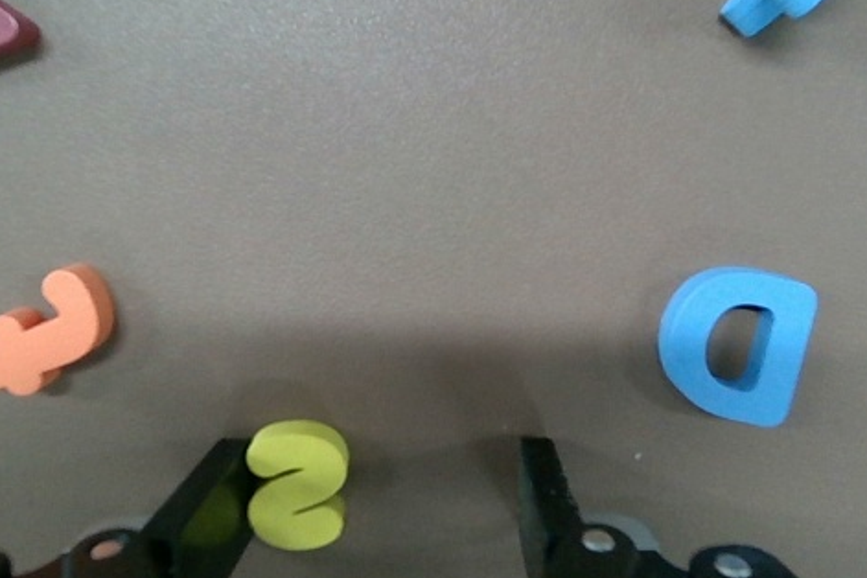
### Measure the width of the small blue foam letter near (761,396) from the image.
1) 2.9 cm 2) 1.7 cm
1

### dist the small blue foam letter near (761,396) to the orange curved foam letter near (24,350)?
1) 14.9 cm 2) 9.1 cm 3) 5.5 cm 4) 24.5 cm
1

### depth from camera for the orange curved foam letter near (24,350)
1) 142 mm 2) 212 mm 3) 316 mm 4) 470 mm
1

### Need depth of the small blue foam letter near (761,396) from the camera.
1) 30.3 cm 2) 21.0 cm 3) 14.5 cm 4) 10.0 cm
3

